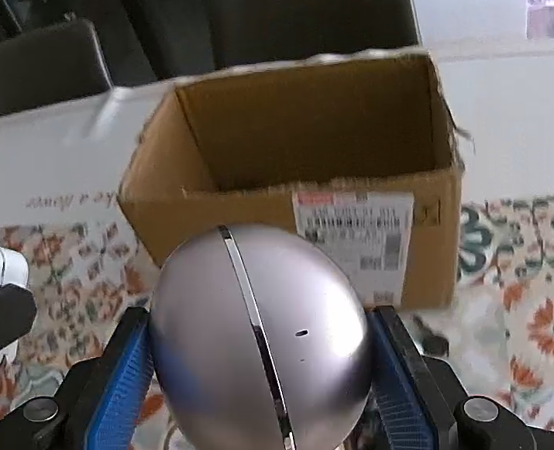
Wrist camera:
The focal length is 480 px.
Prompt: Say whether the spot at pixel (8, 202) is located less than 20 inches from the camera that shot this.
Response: No.

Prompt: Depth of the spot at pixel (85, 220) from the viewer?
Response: 21.4 inches.

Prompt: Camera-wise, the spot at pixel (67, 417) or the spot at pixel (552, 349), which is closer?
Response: The spot at pixel (67, 417).

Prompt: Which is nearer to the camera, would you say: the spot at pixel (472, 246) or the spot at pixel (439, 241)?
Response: The spot at pixel (439, 241).

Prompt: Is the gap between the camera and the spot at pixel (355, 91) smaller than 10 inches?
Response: No.

